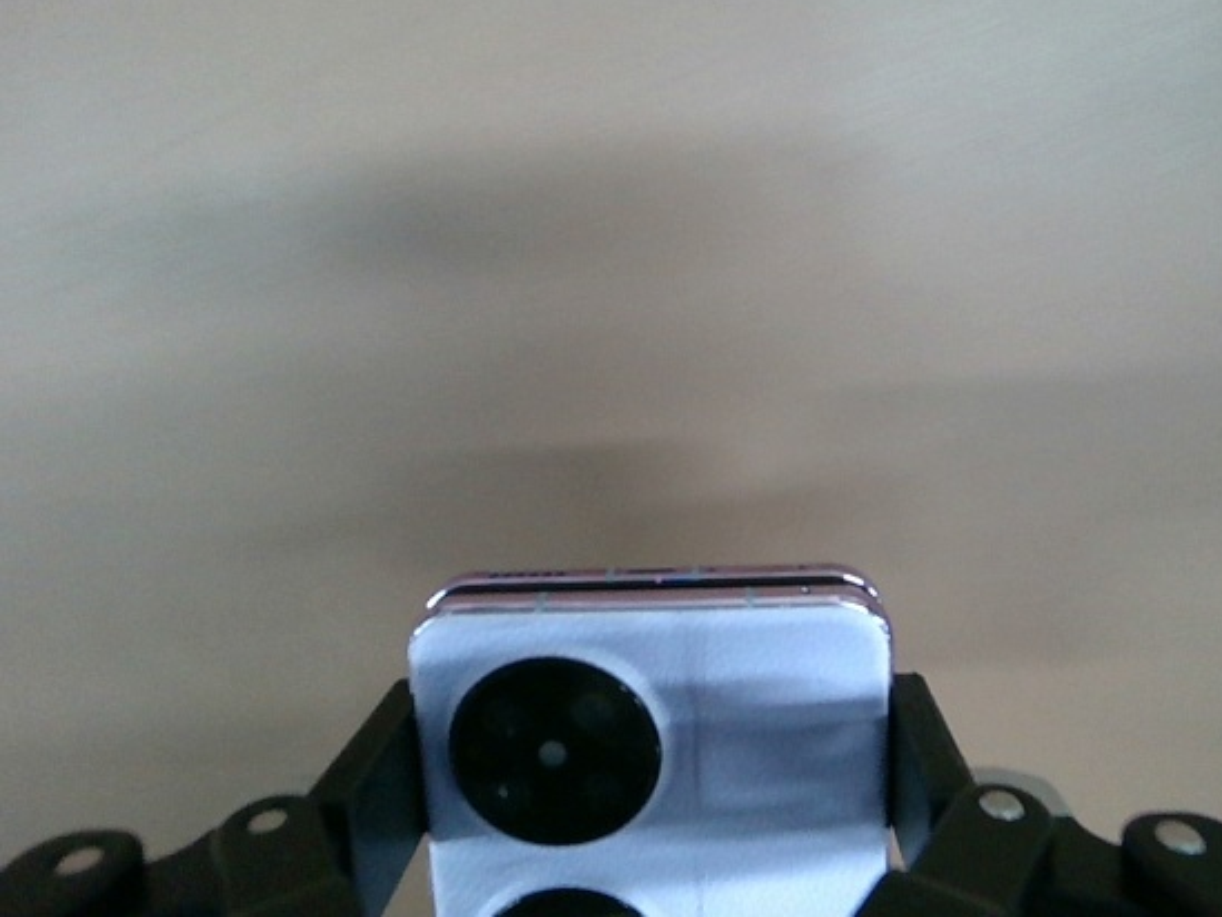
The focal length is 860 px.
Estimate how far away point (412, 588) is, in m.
0.26
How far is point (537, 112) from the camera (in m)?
0.22
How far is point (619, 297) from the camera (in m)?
0.23
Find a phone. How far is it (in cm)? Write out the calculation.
Location: (651, 728)
Edge pixels: (421, 742), (887, 742)
Span in pixels = 887 - 421 = 466 px
Physical span ≈ 7.3 cm
Depth = focal length · physical span / span in pixels = 860 · 7.3 / 466 = 13.5 cm
